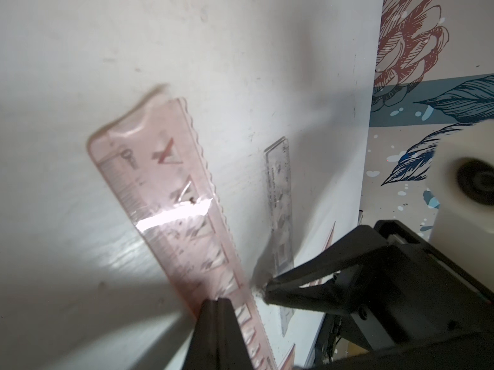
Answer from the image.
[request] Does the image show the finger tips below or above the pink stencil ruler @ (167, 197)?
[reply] below
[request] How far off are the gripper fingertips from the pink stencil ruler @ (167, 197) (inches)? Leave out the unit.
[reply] 2.1
